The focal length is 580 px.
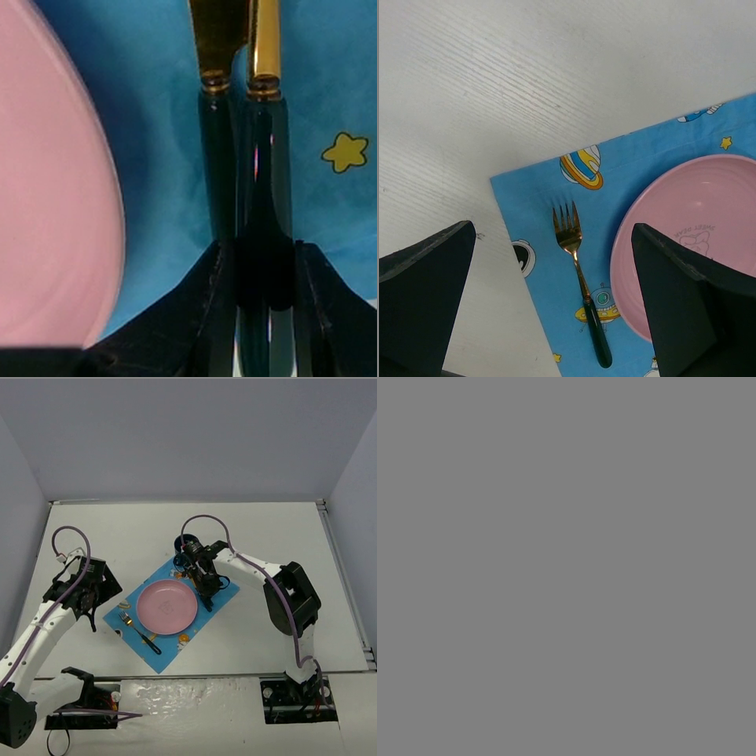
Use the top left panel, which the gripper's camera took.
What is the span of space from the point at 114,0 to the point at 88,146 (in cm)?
3.4

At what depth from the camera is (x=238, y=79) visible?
13.4cm

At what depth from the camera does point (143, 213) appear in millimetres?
169

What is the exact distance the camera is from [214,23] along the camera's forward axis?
5.08 inches

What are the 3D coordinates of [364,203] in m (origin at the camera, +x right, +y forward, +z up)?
(0.051, 0.162, -0.004)

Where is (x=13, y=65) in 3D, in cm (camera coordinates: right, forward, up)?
(-3.9, 13.4, 2.8)

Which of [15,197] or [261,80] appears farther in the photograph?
[15,197]

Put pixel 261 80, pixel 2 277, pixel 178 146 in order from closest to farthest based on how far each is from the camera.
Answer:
1. pixel 261 80
2. pixel 178 146
3. pixel 2 277

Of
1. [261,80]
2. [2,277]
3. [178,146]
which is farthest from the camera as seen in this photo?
[2,277]

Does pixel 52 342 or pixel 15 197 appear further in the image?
pixel 52 342

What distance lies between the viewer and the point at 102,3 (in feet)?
0.433

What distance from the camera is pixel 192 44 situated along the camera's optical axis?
0.446 ft

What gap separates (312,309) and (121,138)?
0.258ft

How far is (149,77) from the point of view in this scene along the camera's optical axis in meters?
0.142

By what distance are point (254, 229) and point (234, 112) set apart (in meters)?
0.028

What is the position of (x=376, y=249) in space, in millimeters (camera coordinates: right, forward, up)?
(58, 173, -19)

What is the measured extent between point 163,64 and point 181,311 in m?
0.067

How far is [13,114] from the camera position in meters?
0.145

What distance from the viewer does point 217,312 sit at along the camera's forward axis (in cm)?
9.7

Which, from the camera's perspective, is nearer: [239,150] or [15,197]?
[239,150]

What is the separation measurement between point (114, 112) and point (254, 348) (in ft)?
0.225

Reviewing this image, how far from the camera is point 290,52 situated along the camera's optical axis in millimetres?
135
